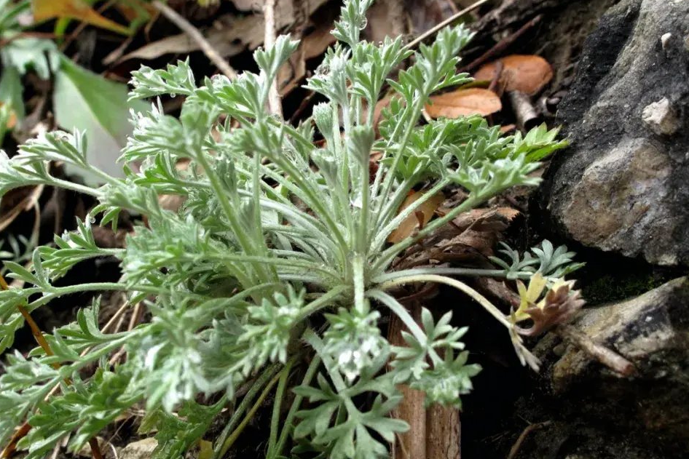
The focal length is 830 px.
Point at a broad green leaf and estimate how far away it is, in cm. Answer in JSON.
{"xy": [93, 113], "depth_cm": 32.5}
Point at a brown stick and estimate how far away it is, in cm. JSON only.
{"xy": [197, 38], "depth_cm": 32.2}
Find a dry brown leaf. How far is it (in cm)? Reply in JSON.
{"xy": [239, 28], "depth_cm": 32.5}
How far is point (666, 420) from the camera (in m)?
0.191
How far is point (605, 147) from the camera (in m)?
0.214
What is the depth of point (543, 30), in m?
0.271
